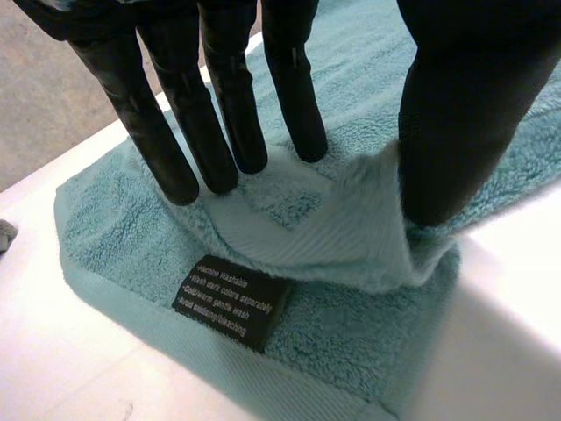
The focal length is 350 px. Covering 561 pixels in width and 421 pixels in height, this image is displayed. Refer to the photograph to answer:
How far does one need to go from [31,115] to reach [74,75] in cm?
9.3

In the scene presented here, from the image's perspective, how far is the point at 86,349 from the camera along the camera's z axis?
161mm

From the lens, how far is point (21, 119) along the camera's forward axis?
53.7 centimetres

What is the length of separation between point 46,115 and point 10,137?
0.214 feet

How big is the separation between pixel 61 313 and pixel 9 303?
0.069 metres

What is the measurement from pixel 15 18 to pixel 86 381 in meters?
0.568

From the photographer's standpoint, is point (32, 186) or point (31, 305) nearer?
point (31, 305)

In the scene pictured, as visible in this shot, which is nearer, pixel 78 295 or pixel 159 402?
pixel 159 402

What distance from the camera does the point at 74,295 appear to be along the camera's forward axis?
20.0 cm

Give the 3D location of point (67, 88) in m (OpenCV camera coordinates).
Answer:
(-0.342, -0.200, 0.543)

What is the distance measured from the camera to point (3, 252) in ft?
1.013

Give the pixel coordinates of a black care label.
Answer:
(232, 303)

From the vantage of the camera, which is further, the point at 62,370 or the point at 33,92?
the point at 33,92

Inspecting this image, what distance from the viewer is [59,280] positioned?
22.3 cm

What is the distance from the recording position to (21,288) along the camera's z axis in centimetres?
23.9

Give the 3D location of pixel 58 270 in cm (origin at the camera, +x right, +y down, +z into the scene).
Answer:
(-15.3, 3.9, 23.4)

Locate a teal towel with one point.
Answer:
[106,219]

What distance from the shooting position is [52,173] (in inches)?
19.62

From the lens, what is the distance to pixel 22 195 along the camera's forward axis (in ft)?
1.564
